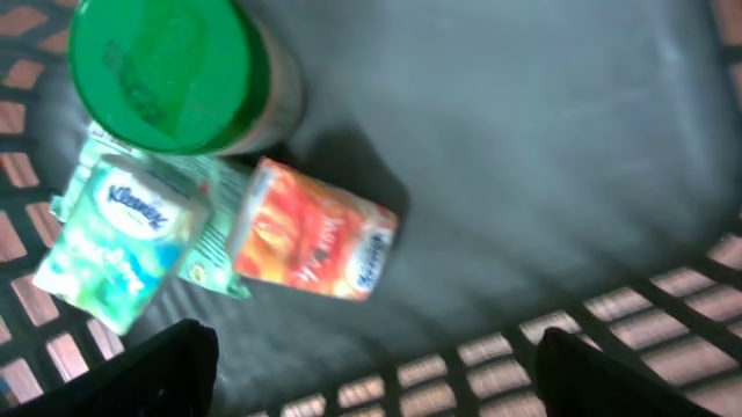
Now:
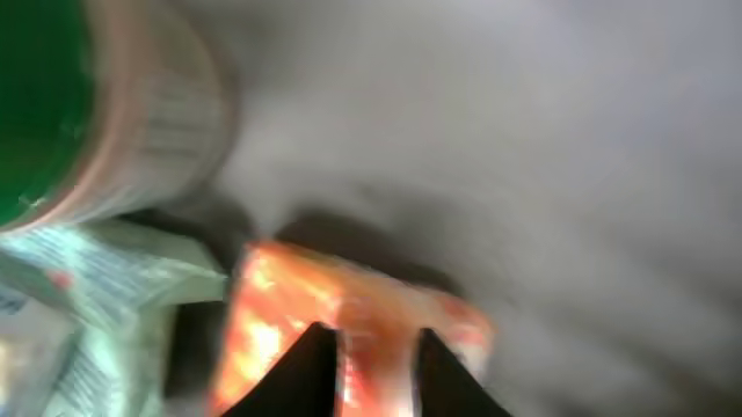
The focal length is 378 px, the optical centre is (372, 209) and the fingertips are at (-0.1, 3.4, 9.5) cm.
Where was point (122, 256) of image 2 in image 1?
[242, 175]
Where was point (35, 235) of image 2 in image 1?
[195, 160]
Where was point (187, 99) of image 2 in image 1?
[290, 97]
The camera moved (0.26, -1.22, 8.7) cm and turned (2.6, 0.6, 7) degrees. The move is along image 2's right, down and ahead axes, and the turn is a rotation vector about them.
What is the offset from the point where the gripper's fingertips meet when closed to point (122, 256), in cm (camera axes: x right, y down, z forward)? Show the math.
Same point in image 1: (242, 175)
Lens distortion: small
Without the rotation = (242, 175) rotated by (-2.6, -0.6, -7) degrees = (236, 208)
Parallax in x = 236 - 122 = 114 px
Pixels from centre = 236 - 372 = -136 px
Depth = (focal length × move right - pixels from centre × move ahead) / parallax = (378 × 0.26 - (-136) × 8.7) / 114 = (98.28 - (-1183.2)) / 114 = 1281.48 / 114 = 11.2 cm
Right of the camera = (x - centre x) × depth / focal length = (122 - 372) × 11.2 / 378 = -7.4 cm
Down from the camera = (y - centre y) × depth / focal length = (256 - 209) × 11.2 / 378 = 1.4 cm
Offset = (right, down, depth) - fingertips = (-7.4, 1.4, 11.2) - (-0.1, 3.4, 9.5) = (-7.3, -2.0, 1.7) cm
Is that point where the fingertips would close? no
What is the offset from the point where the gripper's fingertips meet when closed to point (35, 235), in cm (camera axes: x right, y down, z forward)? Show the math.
Same point in image 1: (195, 160)
Lens distortion: small
Without the rotation = (195, 160) rotated by (-2.6, -0.6, -7) degrees = (187, 199)
Parallax in x = 187 - 35 = 152 px
Pixels from centre = 187 - 372 = -185 px
Depth = (focal length × move right - pixels from centre × move ahead) / parallax = (378 × 0.26 - (-185) × 8.7) / 152 = (98.28 - (-1609.5)) / 152 = 1707.78 / 152 = 11.2 cm
Right of the camera = (x - centre x) × depth / focal length = (35 - 372) × 11.2 / 378 = -10.0 cm
Down from the camera = (y - centre y) × depth / focal length = (235 - 209) × 11.2 / 378 = 0.8 cm
Offset = (right, down, depth) - fingertips = (-10.0, 0.8, 11.2) - (-0.1, 3.4, 9.5) = (-9.9, -2.6, 1.7) cm
Is that point where the fingertips would close? no
